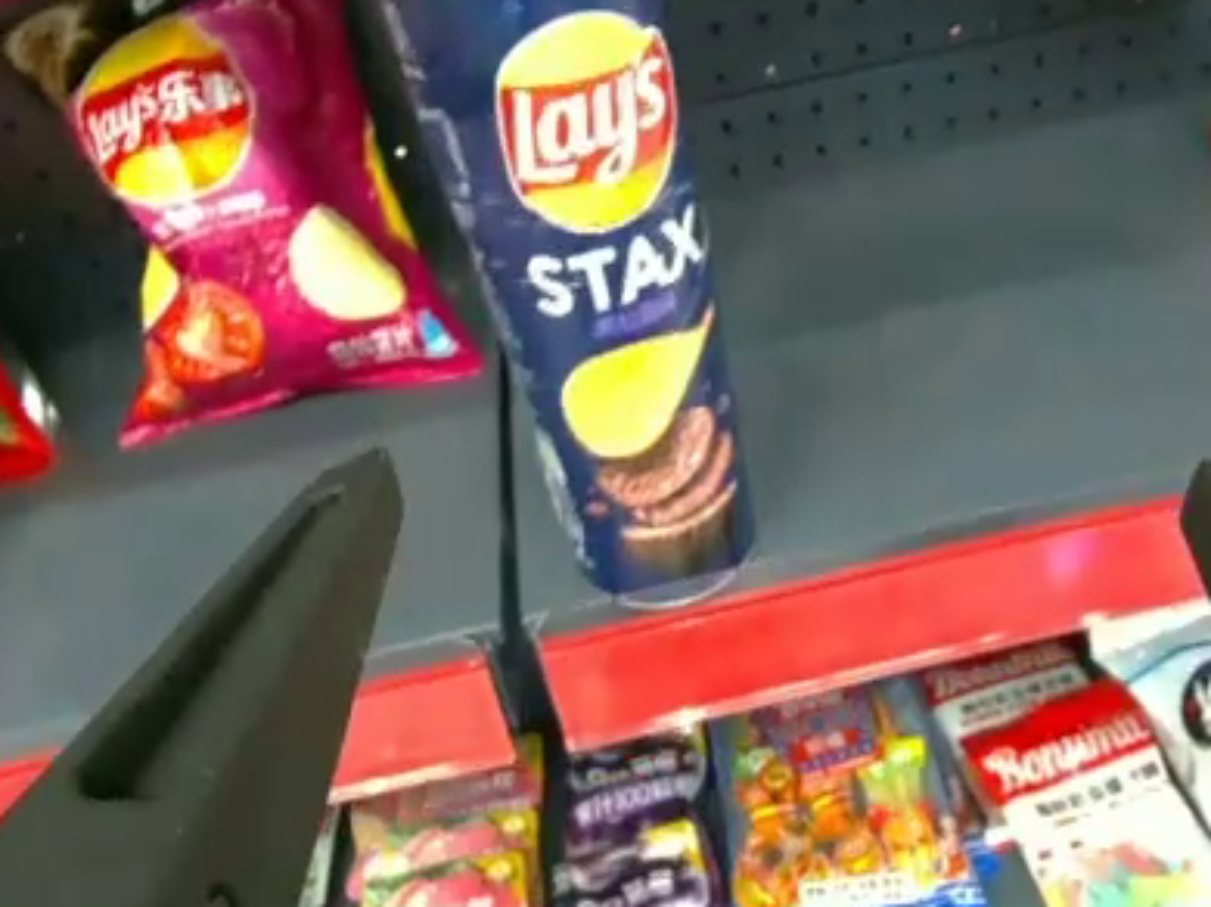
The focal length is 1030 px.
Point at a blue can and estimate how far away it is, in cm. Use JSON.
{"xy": [526, 35], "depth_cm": 22.4}
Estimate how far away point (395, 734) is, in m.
0.35
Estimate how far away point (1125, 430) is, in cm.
37.3
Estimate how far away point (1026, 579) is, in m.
0.35
